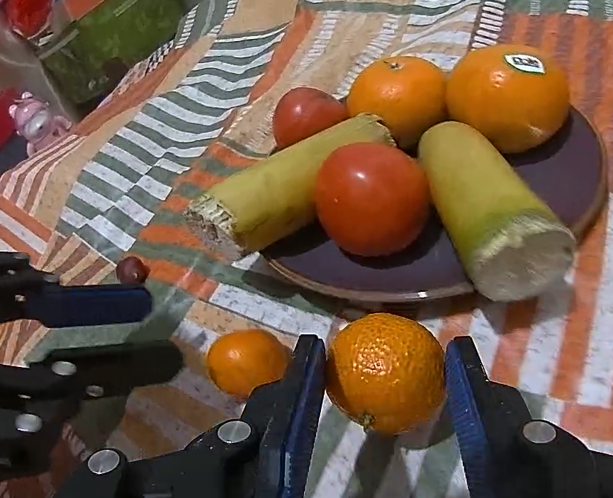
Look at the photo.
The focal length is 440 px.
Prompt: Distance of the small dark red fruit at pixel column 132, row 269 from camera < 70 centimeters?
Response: Yes.

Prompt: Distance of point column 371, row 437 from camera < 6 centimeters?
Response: No.

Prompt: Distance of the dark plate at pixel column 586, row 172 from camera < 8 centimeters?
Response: No.

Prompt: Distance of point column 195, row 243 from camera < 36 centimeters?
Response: Yes.

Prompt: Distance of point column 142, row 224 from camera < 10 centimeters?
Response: No.

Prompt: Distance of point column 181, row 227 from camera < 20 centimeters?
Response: No.

